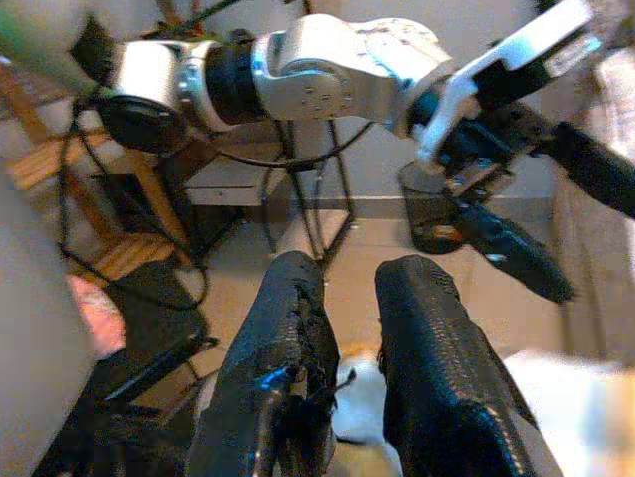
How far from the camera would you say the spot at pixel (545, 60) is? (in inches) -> around 6.8 in
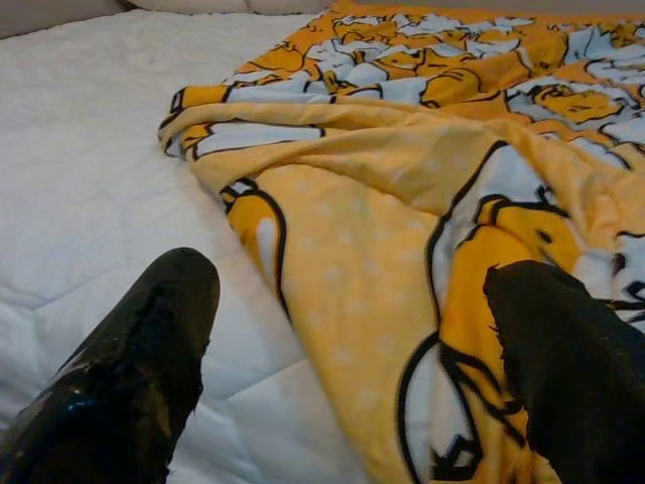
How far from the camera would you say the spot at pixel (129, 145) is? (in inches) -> around 19.8 in
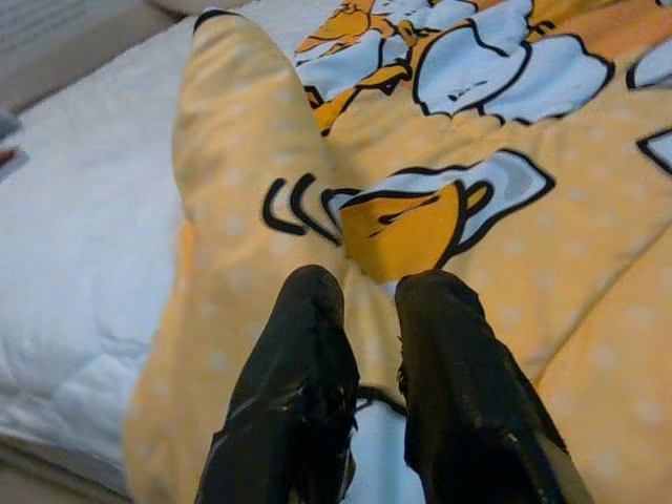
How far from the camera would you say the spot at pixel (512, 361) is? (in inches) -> around 2.7 in
